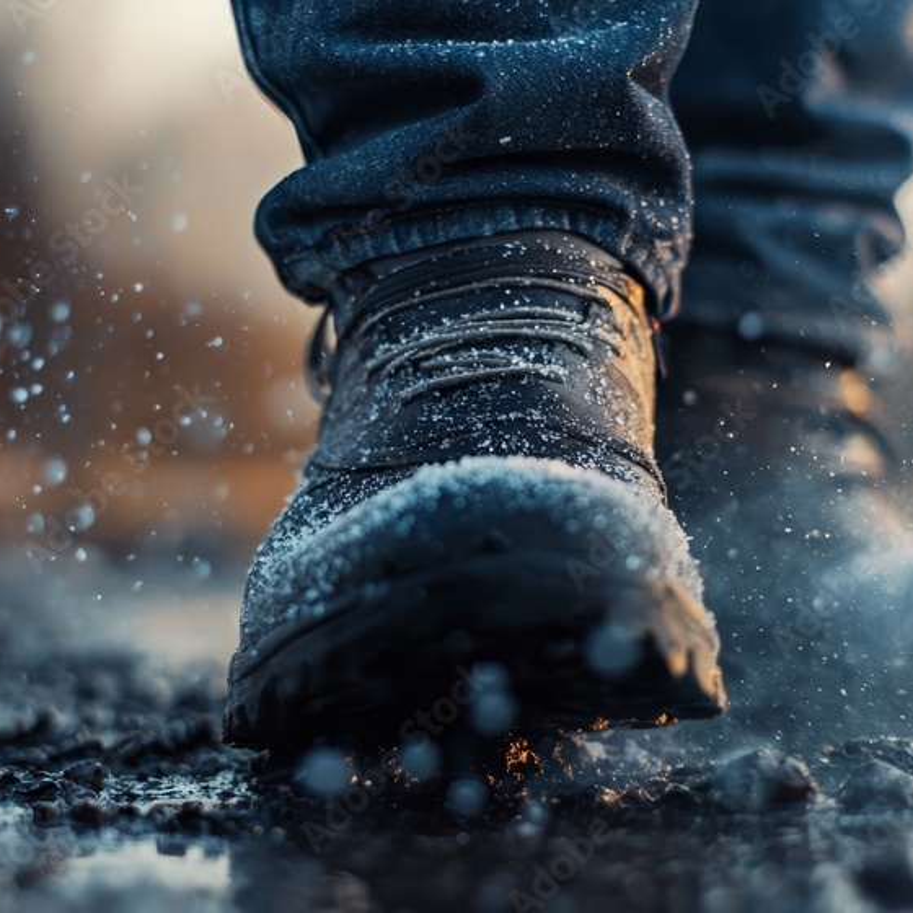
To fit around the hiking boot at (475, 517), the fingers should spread 126 mm.
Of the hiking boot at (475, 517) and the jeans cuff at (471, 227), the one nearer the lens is the hiking boot.
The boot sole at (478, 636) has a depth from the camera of 501 mm.
